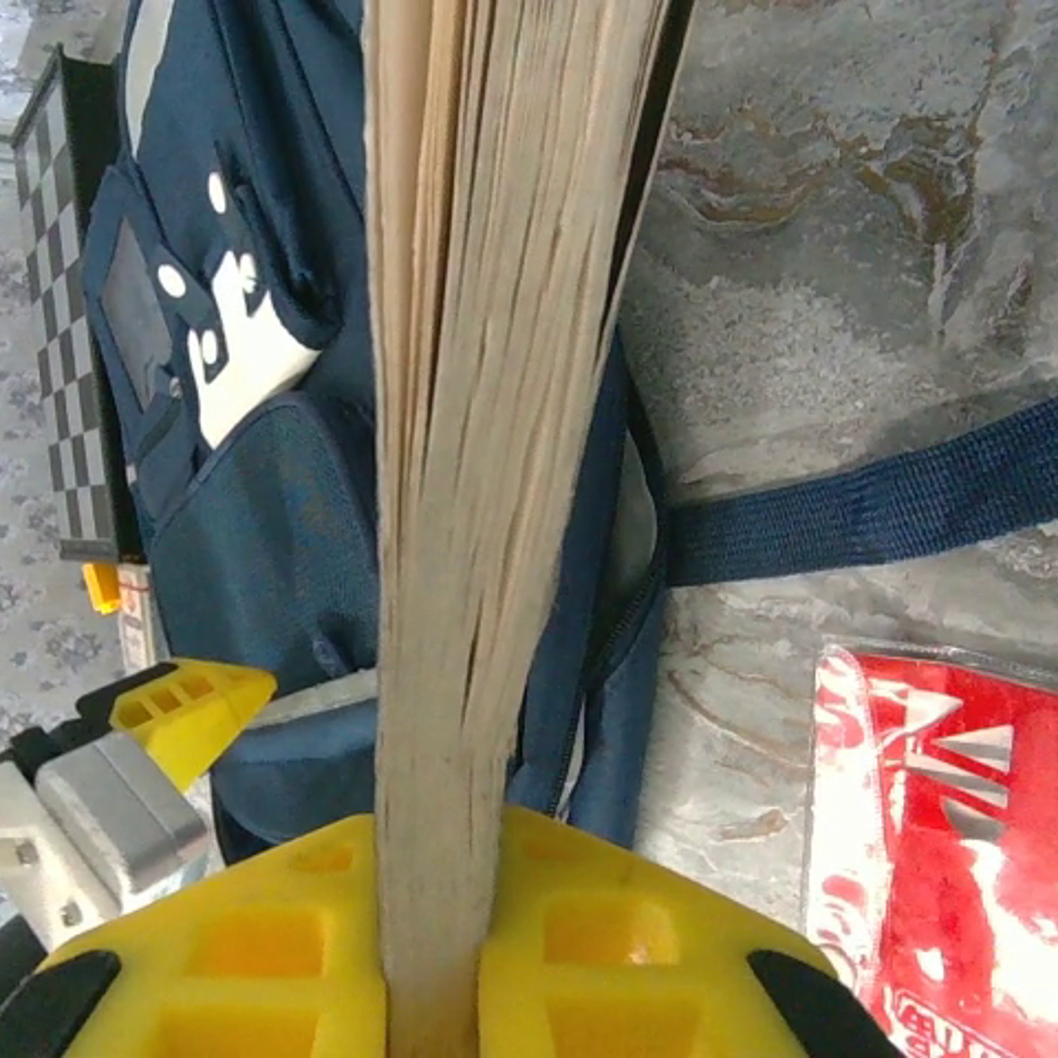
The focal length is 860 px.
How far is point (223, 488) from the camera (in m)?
0.353
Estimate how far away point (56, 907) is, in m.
0.197
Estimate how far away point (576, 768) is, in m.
0.262
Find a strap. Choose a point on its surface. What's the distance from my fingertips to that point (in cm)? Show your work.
Where the fingertips would meet: at (431, 855), depth ≈ 9.3 cm
Strap: at (1048, 463), depth ≈ 17.5 cm
Forward = object depth - fingertip depth = 17.5 - 9.3 = 8.2 cm
Right of the fingertips ≈ 12.7 cm
Down from the fingertips ≈ -4.9 cm
Total distance = sqrt(forward^2 + right^2 + down^2) = sqrt(8.2^2 + 12.7^2 + (-4.9)^2) = 15.9 cm
